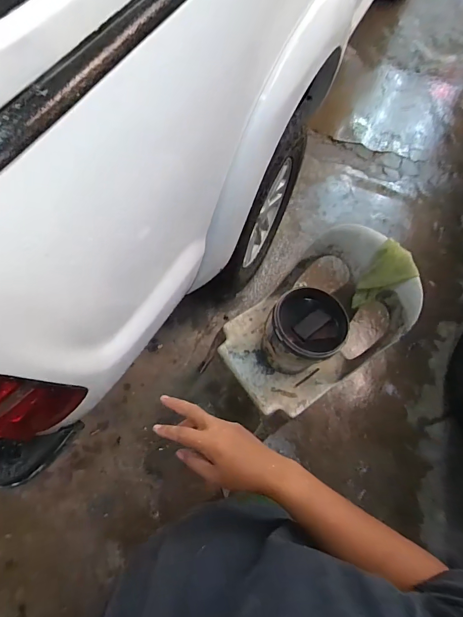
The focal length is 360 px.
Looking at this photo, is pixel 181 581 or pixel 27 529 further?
pixel 27 529

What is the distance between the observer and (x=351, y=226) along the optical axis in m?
1.10

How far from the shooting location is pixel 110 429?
1.52 meters

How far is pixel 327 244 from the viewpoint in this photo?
1.17 m

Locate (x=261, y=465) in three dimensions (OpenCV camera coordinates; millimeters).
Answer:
(37, 195, 434)

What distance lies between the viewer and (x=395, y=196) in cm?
249.1

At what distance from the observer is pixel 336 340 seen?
1.13 meters

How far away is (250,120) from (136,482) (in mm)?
1354

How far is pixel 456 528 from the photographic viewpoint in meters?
1.21

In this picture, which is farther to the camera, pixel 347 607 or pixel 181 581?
pixel 181 581

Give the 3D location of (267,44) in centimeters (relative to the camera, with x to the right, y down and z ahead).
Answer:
(7.2, -53.4, 76.7)

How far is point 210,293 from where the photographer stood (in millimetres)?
1685

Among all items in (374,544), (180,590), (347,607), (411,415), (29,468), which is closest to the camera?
(347,607)

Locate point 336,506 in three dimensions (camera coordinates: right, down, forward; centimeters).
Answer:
(12.5, 23.8, 42.1)

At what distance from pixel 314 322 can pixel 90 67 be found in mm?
887

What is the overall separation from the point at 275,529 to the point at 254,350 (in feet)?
2.76

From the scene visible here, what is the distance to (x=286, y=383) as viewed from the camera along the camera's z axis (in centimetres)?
121.7

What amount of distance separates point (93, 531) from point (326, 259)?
167.0 cm

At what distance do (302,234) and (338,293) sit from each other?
0.91 m

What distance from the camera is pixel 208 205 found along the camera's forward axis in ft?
2.83

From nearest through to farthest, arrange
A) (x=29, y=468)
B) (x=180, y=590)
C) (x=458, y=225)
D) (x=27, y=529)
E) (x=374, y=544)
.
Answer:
(x=180, y=590), (x=374, y=544), (x=29, y=468), (x=27, y=529), (x=458, y=225)

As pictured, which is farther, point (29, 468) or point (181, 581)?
point (29, 468)

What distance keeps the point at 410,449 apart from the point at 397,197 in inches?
66.10
